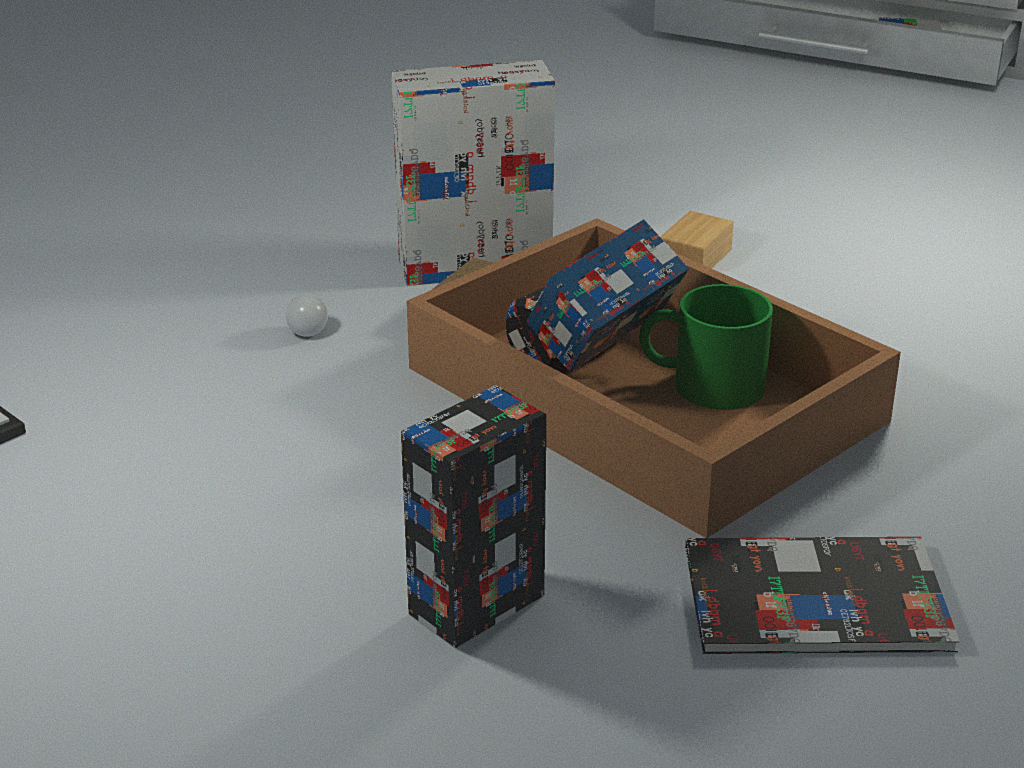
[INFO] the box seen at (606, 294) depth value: 4.9 feet.
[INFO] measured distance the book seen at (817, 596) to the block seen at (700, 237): 1.9 feet.
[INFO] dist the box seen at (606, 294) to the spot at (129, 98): 3.2 feet.
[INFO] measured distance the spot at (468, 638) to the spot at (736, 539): 0.8 feet.
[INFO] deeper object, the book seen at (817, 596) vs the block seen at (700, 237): The block.
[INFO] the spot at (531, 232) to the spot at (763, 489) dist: 1.5 feet.
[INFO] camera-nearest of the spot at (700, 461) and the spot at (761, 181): The spot at (700, 461).
